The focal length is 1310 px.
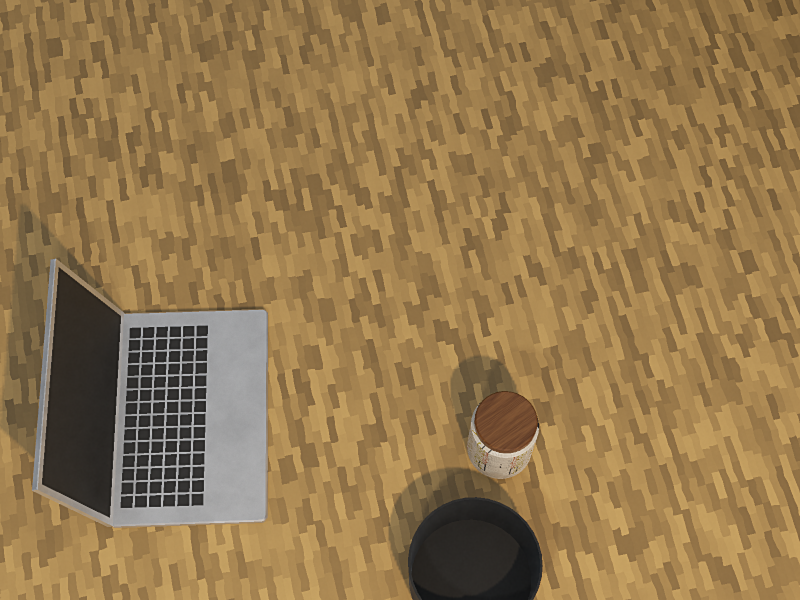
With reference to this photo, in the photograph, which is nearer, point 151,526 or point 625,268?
point 151,526

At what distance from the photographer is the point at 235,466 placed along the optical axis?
1.789 metres

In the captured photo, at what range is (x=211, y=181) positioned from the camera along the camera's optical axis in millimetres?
1984

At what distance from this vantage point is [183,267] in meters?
1.925

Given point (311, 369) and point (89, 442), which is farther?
point (311, 369)

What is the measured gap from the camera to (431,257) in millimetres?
1935

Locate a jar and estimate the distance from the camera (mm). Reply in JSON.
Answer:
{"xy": [502, 434], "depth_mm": 1696}

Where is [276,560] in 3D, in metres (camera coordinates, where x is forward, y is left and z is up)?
(1.749, 0.165, -0.347)

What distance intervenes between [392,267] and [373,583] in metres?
0.464

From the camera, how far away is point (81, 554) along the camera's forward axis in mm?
1750

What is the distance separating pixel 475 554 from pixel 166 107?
83.9 cm

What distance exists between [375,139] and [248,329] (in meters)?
0.369

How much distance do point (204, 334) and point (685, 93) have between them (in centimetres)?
83.7

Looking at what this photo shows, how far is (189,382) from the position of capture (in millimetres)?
1837

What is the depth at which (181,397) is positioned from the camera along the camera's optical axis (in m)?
1.828

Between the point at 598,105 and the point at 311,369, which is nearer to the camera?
the point at 311,369

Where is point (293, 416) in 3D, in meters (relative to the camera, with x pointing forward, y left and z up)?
(1.832, 0.149, -0.163)

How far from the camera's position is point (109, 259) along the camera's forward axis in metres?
1.929
